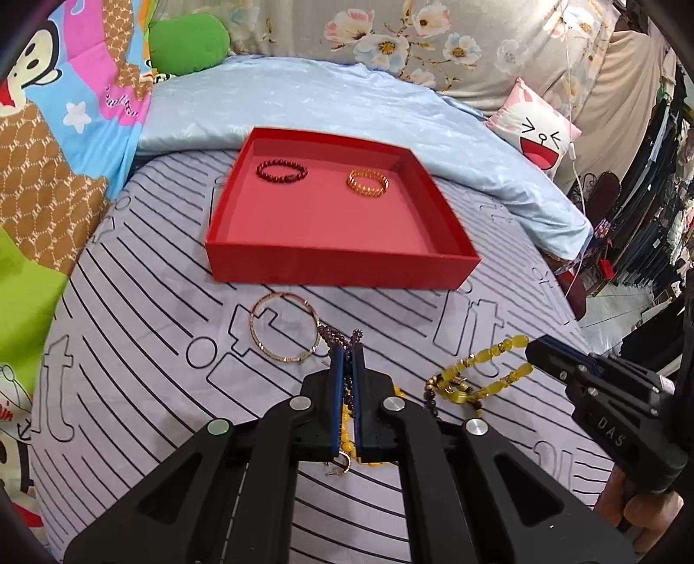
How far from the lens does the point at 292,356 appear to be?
0.627 feet

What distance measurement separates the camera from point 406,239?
30.1cm

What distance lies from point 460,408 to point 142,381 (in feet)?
0.835

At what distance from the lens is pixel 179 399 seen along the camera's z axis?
0.148 metres

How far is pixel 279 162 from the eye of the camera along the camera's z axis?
341 mm

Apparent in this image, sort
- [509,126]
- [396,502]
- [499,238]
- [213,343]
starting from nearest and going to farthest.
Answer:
[396,502] < [213,343] < [499,238] < [509,126]

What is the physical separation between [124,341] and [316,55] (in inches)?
44.78

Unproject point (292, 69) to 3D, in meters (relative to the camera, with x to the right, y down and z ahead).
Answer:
(-0.188, -0.734, 0.691)

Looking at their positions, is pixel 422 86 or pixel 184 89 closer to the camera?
pixel 184 89

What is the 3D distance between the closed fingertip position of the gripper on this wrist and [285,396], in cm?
7.5

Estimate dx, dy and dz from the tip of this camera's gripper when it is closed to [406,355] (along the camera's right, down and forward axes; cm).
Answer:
(5.0, 2.6, 8.2)

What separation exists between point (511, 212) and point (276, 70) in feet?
2.713

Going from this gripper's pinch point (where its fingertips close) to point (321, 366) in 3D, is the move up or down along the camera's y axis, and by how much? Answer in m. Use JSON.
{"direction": "down", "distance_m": 0.029}

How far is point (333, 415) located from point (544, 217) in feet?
2.219

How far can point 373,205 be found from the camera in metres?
0.330

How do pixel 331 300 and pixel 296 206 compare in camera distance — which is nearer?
pixel 331 300

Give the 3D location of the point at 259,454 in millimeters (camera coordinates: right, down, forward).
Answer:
(-22, 44, 55)

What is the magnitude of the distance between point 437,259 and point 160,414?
0.824ft

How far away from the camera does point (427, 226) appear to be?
0.323m

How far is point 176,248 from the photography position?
22.1 cm

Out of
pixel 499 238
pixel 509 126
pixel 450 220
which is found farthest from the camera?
pixel 509 126

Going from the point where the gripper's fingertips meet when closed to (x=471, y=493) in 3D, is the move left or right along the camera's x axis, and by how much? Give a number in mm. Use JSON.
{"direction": "right", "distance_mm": 33}

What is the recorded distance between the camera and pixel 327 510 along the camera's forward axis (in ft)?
0.418

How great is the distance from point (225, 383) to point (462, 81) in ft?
4.361

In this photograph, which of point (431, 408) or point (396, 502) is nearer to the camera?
point (396, 502)

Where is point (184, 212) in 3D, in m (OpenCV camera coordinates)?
(-0.182, -0.077, 0.251)

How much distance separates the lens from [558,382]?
0.743 ft
